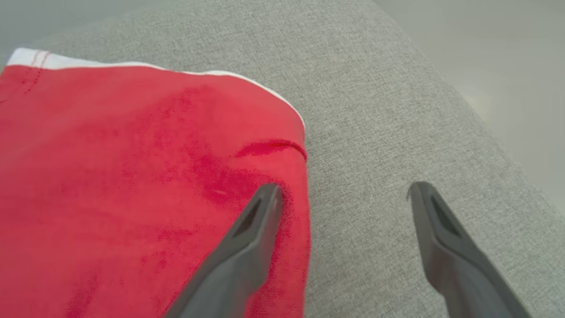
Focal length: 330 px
Q1. What is the distance between the camera and pixel (339,178)?
A. 11.1 inches
B. 3.3 inches
C. 1.8 inches
D. 6.0 inches
A1. D

Q2. how far is it pixel (424,298) to pixel (462,247)
A. 5.3 inches
B. 1.4 inches
C. 10.5 inches
D. 2.7 inches
A2. D

Q3. Tell me if pixel (329,201) is farther away than pixel (466,259).
A. No
B. Yes
A3. B

